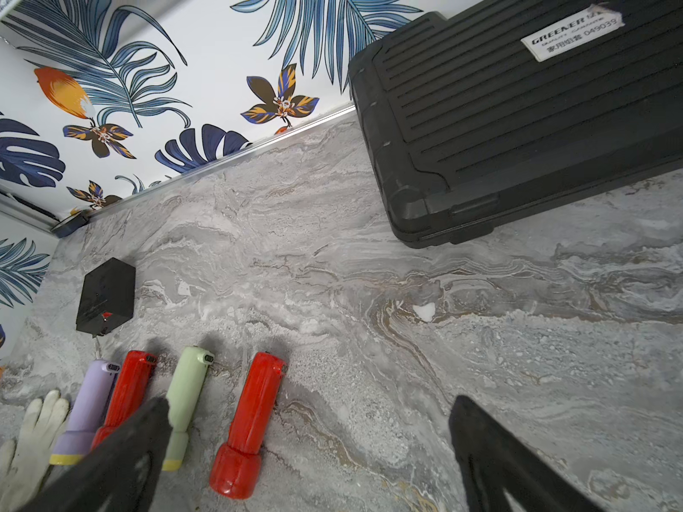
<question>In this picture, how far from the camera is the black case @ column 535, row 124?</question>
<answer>Looks like 10.4 inches.</answer>
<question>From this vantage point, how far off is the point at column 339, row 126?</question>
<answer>It's about 18.1 inches away.</answer>
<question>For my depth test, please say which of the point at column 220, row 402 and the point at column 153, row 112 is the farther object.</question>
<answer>My answer is the point at column 153, row 112.</answer>
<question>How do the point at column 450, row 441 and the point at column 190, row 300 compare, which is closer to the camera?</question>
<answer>I'd say the point at column 450, row 441.</answer>
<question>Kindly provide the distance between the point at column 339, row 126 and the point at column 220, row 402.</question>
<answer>My estimate is 16.0 inches.</answer>
